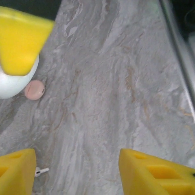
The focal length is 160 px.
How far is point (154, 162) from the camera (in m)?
0.071
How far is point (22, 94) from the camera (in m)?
0.401
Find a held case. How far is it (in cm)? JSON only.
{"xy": [3, 83], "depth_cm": 10.3}
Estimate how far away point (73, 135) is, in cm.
30.4
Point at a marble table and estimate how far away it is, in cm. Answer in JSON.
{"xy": [113, 93], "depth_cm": 30.6}
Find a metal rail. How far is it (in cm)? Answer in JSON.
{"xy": [182, 61], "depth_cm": 28.0}
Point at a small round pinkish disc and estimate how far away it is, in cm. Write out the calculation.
Position in the image: (34, 89)
Endpoints: (27, 98), (42, 82)
Span in pixels = sqrt((42 - 27)**2 + (98 - 82)**2) = 22 px
Actual span ~ 4.9 cm
Distance = focal length * actual span / span in pixels = 160 * 4.9 / 22 = 35.6 cm
